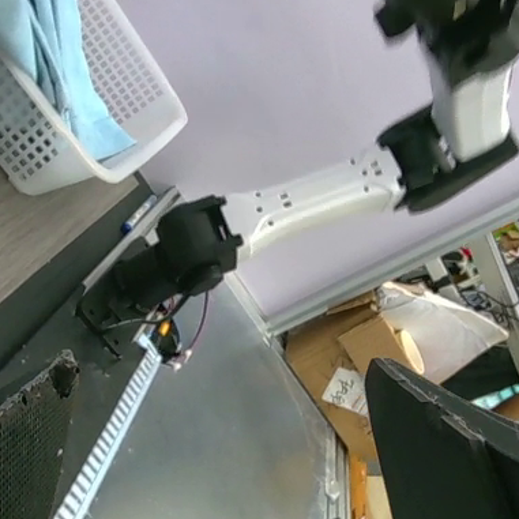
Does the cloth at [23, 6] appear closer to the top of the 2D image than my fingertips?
Yes.
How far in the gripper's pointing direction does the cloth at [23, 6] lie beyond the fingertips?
0.347 m.
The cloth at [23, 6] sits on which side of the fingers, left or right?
Left.
